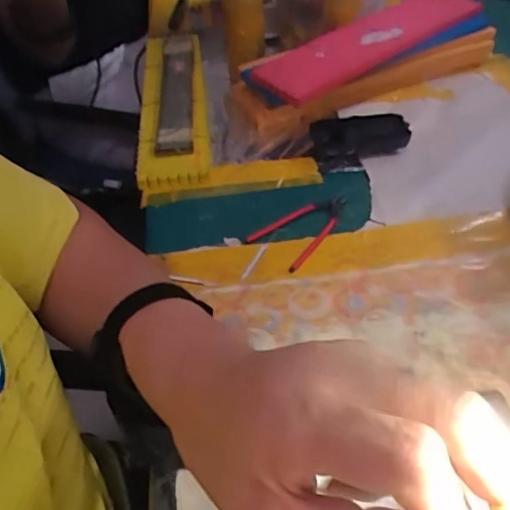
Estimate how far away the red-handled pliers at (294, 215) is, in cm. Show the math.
Edge pixels: (249, 244), (336, 197)
Real span parallel to the image plane ≈ 10.0 cm
Apparent span = √((336 − 249)² + (244 − 197)²) = 99 px
Focal length ≈ 520 px
Distance from the camera = focal length × real span ÷ apparent span = 520 × 10.0 ÷ 99 = 52.5 cm
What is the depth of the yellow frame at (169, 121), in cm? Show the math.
Edge pixels: (163, 37), (174, 183)
Real span parallel to the image plane ≈ 20.1 cm
Apparent span = √((174 − 163)² + (183 − 37)²) = 146 px
Distance from the camera = focal length × real span ÷ apparent span = 520 × 20.1 ÷ 146 = 71.6 cm
